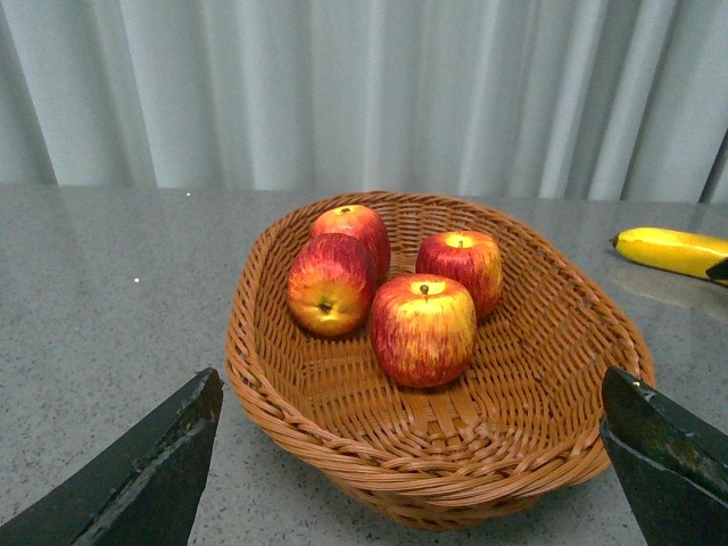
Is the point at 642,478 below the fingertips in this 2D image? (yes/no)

Yes.

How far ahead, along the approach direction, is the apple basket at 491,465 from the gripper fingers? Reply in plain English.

Looking down the gripper's axis, the fingertips are behind the apple basket at 491,465 by 1.6 in.

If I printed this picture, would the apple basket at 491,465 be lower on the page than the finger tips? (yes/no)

Yes.

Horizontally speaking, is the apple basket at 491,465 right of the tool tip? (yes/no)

Yes.

